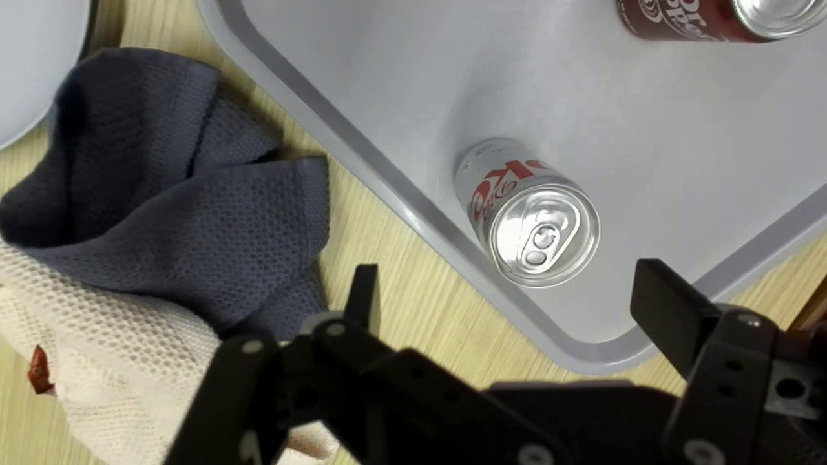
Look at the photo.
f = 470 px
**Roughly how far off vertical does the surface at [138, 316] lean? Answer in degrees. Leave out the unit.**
21

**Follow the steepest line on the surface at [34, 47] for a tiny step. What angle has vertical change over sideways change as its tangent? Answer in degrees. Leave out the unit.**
14

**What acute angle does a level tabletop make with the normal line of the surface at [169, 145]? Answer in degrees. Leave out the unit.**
67

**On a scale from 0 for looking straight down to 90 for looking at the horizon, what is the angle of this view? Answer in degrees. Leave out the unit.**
23

